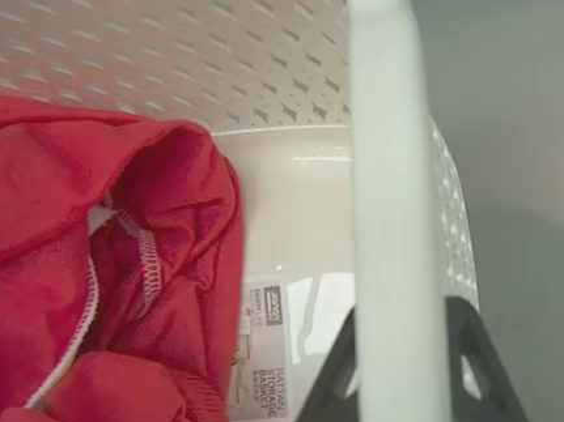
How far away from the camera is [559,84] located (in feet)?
1.11

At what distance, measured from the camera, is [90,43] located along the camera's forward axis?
25.3cm

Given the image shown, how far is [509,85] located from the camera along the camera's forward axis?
36.2 centimetres

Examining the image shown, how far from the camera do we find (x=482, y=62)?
0.38 metres

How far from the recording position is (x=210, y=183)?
0.26 metres

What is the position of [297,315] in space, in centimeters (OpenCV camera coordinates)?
(0.7, 4.0, 25.4)

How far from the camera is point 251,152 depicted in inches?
10.88

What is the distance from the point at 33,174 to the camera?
246 mm

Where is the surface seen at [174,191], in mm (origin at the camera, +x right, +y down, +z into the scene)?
(-38, -7, 264)

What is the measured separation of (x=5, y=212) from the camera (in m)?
0.24

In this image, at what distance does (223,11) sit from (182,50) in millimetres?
29

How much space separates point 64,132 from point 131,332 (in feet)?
0.24

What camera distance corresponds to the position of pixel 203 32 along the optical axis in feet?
0.77

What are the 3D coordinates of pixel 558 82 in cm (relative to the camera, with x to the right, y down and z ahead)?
(15.0, -7.3, 33.9)
